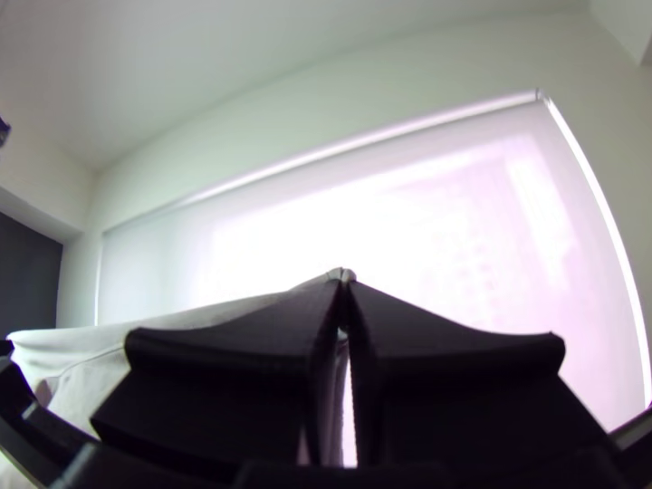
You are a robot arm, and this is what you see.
how far apart point x=340, y=57 and point x=140, y=36
Give it in mm. ~770 mm
Point x=223, y=220 to point x=139, y=261, how far, in mm? ~442 mm
how far away is point x=340, y=57 from the camera in this shot
Give it in mm. ~947 mm
Which object lies further away from the lens, point x=266, y=71 or point x=283, y=21? Point x=266, y=71
What is the distance between the camera and point x=140, y=36, in mm? ~806 mm
Estimate how far from the lens point x=381, y=175 is. Give it in mm. ~797 mm
Checking: how far is point x=283, y=21 from point x=266, y=71, in mm? ~211 mm
depth from camera for point x=139, y=261
Give it in mm. ~1049 mm
